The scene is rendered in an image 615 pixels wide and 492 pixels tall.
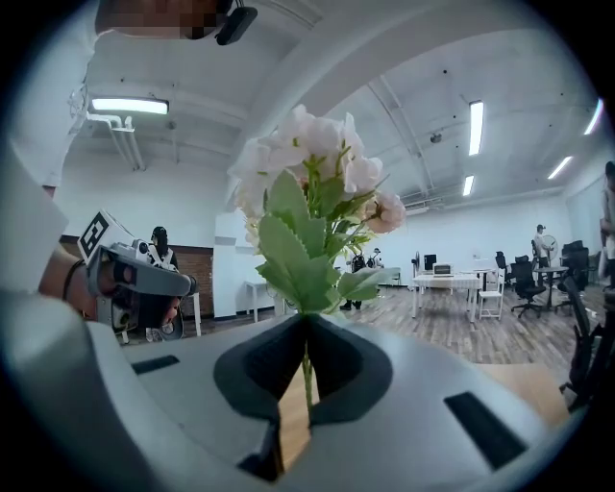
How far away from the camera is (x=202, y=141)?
6.217 ft

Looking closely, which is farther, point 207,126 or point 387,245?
point 387,245

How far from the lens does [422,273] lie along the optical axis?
3.831 m

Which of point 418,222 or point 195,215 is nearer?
point 195,215

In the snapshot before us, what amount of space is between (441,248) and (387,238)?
2.038 meters

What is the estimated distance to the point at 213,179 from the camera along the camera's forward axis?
255.5 centimetres

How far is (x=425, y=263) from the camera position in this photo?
12.151 feet

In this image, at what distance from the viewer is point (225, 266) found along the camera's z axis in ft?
8.301

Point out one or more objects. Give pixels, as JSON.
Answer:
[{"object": "blooms", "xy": [308, 169]}]

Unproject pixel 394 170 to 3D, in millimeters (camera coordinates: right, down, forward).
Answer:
(2215, -1888, 3160)

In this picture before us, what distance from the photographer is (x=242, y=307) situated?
2.750 meters

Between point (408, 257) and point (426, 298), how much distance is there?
1.943 metres

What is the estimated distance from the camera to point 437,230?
13.060ft

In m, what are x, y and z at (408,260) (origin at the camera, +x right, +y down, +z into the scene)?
(3.732, 0.611, 4.720)

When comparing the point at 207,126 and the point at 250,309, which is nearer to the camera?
the point at 207,126

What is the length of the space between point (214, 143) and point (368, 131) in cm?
275.3

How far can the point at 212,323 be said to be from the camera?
2150 millimetres

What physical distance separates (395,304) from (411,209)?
335.4 cm
